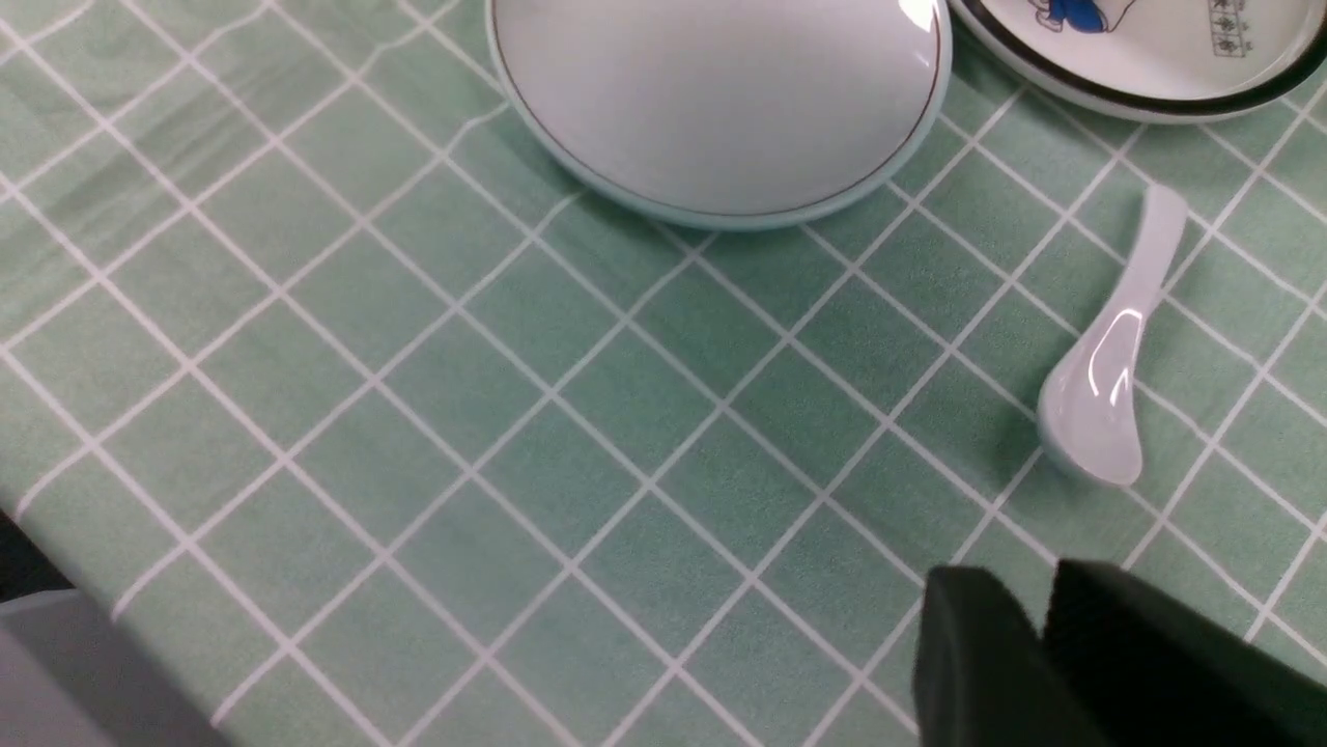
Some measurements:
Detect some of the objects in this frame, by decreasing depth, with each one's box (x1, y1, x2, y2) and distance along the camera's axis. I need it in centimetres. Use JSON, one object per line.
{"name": "white plate", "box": [951, 0, 1327, 123], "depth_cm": 40.2}
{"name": "white plate", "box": [487, 0, 952, 230], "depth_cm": 36.0}
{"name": "white ceramic spoon", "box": [1038, 186, 1187, 487], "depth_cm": 34.1}
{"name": "green checkered tablecloth", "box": [0, 0, 1327, 747], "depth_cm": 32.6}
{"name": "gray plastic object", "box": [0, 591, 230, 747], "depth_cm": 29.2}

